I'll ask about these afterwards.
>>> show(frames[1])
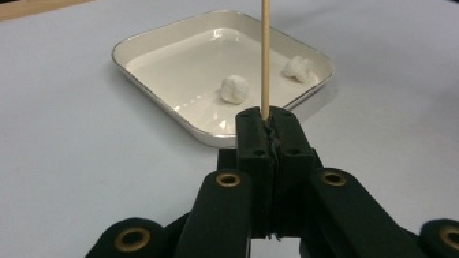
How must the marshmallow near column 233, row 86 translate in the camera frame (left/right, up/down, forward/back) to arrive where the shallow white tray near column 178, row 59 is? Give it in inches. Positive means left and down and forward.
2.1, -1.2, 1.9
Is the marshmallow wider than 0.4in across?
Yes.
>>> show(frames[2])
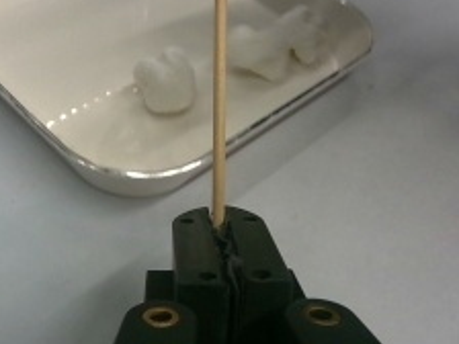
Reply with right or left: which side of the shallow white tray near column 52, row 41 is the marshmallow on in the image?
right
